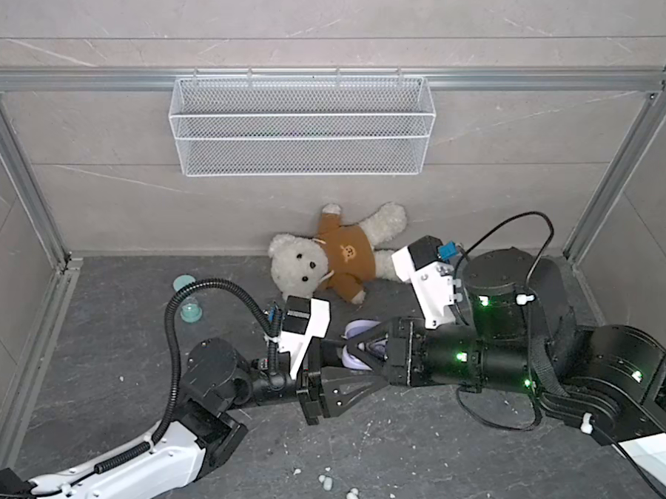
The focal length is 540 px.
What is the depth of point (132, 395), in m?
1.005
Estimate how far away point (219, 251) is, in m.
1.262
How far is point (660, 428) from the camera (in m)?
0.380
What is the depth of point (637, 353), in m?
0.405
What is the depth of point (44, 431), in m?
0.961
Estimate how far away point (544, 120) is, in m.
1.018
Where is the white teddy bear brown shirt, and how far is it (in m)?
(300, 266), 1.089 m
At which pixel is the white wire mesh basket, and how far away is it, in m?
(212, 122), 0.919 m
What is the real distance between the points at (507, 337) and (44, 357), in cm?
92.9
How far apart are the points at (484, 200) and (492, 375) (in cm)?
77.3
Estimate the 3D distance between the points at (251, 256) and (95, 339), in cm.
38.1
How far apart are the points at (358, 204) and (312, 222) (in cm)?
10.8
